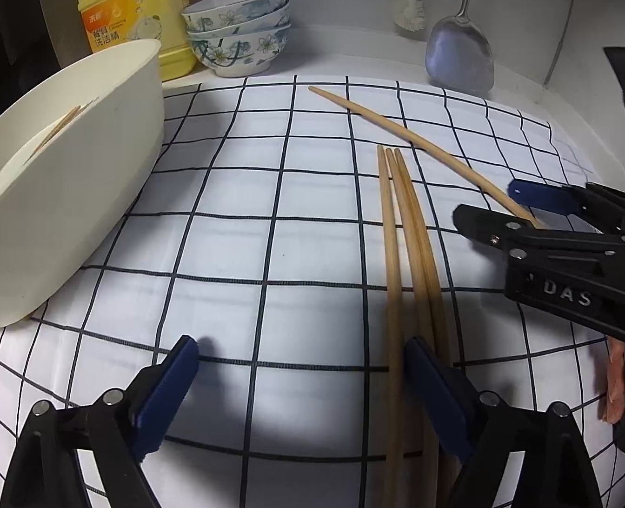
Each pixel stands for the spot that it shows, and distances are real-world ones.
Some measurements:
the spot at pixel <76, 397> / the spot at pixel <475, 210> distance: 23.1 cm
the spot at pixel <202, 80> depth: 27.3 cm
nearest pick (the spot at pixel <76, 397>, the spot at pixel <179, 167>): the spot at pixel <76, 397>
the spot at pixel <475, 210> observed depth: 13.9 cm
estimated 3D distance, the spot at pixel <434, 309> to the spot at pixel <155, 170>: 19.6 cm
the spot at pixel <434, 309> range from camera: 12.5 cm
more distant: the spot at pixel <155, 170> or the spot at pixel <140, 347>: the spot at pixel <155, 170>
